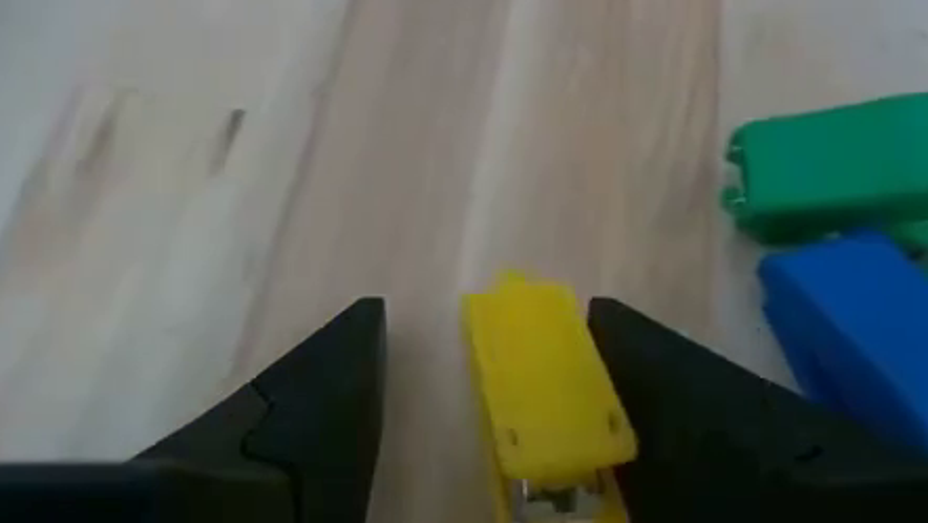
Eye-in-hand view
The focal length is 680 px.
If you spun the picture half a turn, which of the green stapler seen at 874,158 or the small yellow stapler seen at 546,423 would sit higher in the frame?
The small yellow stapler.
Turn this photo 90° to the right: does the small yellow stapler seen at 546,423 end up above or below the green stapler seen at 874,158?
Above.
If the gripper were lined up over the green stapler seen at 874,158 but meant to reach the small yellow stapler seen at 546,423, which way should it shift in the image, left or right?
Left.
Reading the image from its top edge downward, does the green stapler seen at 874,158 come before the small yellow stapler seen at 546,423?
Yes.
